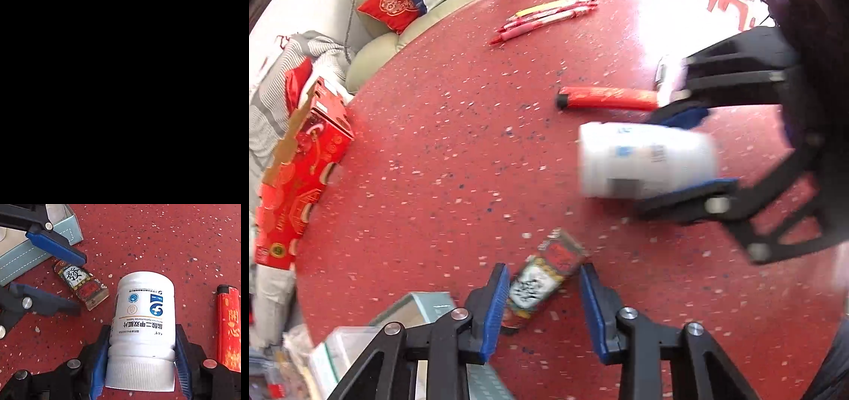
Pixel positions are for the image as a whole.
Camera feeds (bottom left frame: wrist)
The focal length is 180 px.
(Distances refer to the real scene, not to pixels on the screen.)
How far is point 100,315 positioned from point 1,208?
0.378 ft

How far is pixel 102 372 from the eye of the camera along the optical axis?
3.43 inches

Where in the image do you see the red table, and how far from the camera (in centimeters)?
(199, 228), 18.6 centimeters

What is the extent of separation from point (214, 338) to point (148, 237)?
0.415 feet

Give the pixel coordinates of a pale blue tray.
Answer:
[35, 257]

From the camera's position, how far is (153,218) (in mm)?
207

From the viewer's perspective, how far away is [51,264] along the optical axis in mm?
188

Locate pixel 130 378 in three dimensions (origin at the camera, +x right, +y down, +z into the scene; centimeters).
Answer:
(0.4, 3.7, 8.1)

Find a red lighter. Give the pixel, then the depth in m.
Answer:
(229,325), 0.110 m

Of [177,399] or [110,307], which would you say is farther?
[110,307]

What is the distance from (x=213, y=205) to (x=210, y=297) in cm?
16.1

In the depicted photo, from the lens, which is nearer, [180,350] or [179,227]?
[180,350]

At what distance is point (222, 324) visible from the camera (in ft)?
0.37

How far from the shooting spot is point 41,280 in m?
0.18

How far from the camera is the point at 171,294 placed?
0.358ft

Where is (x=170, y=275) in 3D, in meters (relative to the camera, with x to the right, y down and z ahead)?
(0.045, -0.024, 0.157)

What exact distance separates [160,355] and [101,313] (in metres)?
0.07

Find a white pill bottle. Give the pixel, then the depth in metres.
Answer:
(144,317), 0.094 metres

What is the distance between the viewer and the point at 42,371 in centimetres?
13.0

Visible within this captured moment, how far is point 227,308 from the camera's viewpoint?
0.388ft

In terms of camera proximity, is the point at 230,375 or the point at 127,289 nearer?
the point at 230,375
